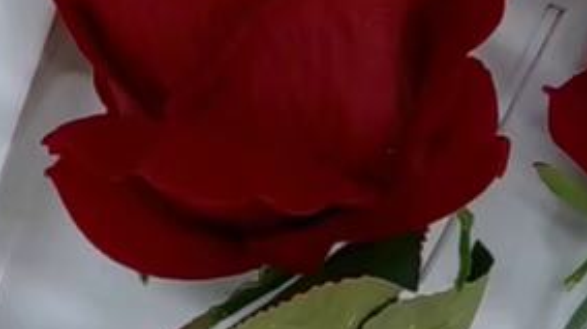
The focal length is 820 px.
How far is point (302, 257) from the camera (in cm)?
13.3
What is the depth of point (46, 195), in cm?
19.6
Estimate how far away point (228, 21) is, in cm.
11.8
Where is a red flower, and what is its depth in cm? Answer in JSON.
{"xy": [292, 58], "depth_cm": 11.7}
